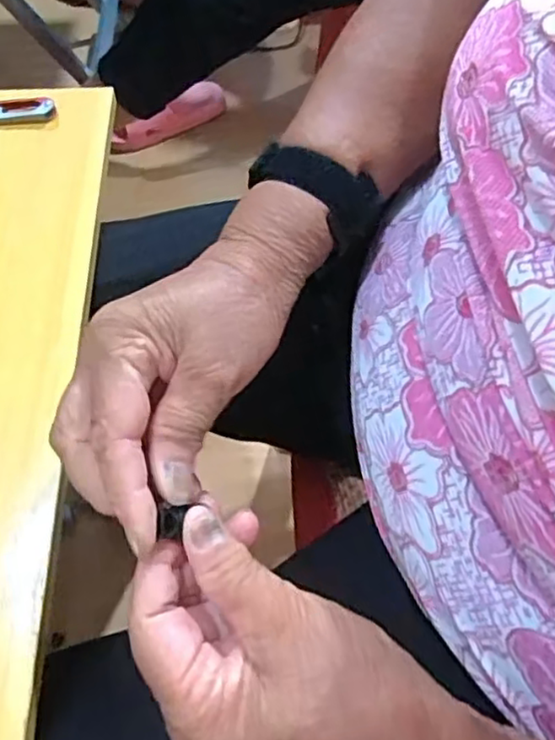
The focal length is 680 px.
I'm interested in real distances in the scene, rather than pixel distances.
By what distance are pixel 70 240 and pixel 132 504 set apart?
0.628 feet

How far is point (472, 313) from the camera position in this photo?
254 millimetres

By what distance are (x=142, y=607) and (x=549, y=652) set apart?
0.144m

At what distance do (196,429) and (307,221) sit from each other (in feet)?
0.341

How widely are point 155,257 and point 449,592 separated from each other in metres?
0.245

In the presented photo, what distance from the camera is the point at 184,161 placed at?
43.13 inches

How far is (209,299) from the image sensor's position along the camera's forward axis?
0.928 ft

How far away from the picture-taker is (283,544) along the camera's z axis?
2.816 ft

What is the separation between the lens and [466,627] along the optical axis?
0.280 m

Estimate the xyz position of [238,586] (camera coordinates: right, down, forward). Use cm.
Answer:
(-1.6, 7.9, 26.9)

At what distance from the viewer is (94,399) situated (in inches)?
10.55

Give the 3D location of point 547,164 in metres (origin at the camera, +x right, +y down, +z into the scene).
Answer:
(0.081, -0.062, 0.204)

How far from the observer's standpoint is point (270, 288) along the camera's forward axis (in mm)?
296

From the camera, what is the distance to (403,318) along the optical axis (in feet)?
1.008

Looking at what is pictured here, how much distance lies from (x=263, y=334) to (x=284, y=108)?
968 mm

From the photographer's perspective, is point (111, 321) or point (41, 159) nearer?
point (111, 321)

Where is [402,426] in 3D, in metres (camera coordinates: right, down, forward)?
(0.051, 0.021, 0.294)

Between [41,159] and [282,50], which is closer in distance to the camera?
[41,159]

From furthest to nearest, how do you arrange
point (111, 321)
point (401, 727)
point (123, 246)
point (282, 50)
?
point (282, 50) > point (123, 246) > point (111, 321) > point (401, 727)

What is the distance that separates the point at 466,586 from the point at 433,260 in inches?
4.87

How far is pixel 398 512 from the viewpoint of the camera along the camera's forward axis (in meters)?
0.294

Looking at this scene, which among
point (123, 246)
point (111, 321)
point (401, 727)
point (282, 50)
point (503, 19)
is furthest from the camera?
point (282, 50)
